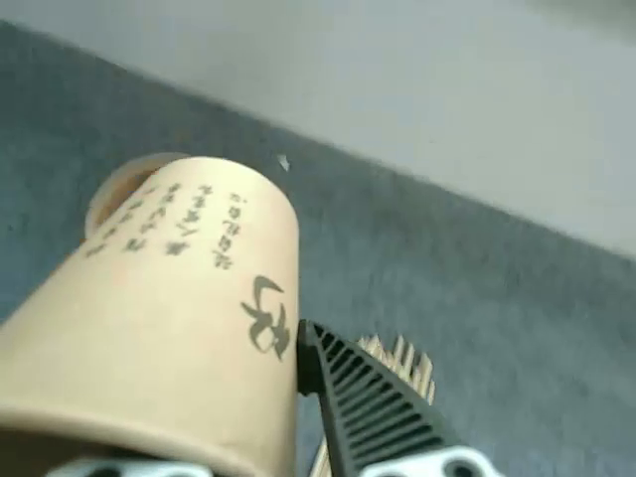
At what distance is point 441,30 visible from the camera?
15.32 inches

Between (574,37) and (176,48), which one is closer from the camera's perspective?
(574,37)

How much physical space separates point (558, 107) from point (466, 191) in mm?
120

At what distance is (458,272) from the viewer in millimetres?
437

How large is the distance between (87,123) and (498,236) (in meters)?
0.429

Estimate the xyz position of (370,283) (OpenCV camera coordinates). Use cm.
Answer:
(3.8, 4.1, 41.4)

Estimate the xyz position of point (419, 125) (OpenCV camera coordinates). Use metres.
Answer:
(0.096, -0.120, 0.473)

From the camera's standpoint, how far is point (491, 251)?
45.7cm

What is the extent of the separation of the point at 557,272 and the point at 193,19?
44.9cm

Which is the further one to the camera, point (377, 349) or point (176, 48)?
point (176, 48)

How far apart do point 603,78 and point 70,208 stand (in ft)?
1.565

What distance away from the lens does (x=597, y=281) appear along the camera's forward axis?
18.15 inches

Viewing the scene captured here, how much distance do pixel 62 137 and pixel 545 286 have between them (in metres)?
0.492

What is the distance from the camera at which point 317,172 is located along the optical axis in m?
0.467

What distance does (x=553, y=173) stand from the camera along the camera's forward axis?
47.1 cm

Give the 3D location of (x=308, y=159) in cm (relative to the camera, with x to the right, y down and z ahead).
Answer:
(-2.2, -8.4, 47.3)

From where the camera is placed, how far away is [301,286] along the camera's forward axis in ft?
1.315

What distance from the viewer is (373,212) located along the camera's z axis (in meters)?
0.455

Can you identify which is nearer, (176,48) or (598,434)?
(598,434)

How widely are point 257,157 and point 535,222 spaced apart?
1.001 feet

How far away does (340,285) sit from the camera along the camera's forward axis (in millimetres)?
408
